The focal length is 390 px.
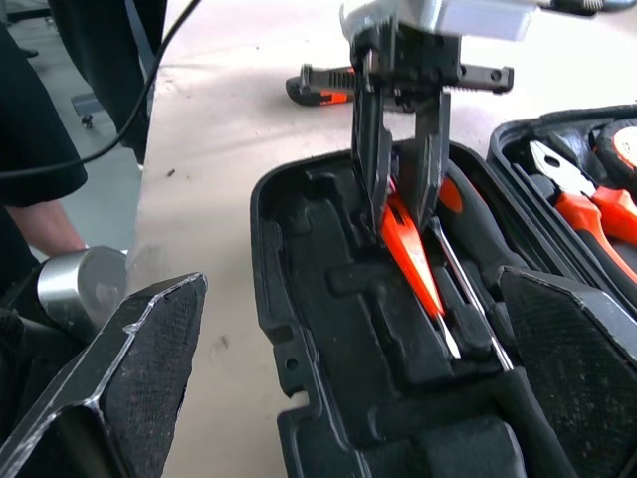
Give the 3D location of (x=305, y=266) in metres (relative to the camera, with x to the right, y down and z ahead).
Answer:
(-0.004, 0.016, 0.210)

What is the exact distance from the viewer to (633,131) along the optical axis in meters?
0.241

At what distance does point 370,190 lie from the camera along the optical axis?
20.1 cm

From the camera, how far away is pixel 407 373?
0.164 m

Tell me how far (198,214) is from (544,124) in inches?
8.86

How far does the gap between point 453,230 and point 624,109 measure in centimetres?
15.4

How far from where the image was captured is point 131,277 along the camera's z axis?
0.222m

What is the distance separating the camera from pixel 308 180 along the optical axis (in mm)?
232

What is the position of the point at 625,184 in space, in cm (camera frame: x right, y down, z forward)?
(18.0, -3.0, 22.2)

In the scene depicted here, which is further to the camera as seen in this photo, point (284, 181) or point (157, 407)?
point (284, 181)

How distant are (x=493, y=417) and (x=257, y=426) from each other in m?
0.097

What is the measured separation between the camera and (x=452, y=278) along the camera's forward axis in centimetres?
19.2

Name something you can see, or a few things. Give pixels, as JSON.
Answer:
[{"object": "person", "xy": [40, 149]}]

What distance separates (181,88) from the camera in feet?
1.137

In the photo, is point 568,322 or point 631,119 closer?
point 568,322

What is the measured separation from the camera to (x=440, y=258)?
0.201 metres

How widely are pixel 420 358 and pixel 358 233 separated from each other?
0.073 metres
